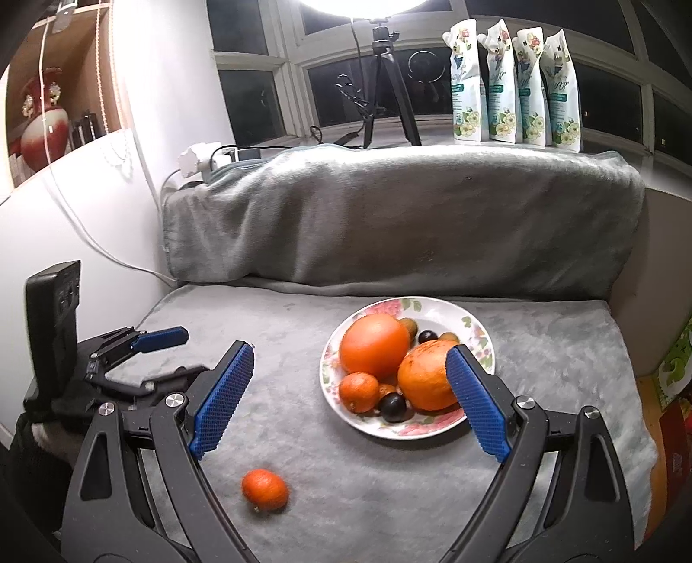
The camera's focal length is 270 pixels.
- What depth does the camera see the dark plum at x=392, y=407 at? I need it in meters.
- The camera is 0.21 m from the dark plum at x=392, y=407.
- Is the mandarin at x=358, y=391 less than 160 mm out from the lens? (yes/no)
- No.
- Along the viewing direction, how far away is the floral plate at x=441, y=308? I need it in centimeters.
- That's 30 cm.
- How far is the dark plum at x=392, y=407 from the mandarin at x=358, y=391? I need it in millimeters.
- That's roughly 34 mm.
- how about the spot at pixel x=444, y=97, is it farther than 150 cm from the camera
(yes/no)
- No.
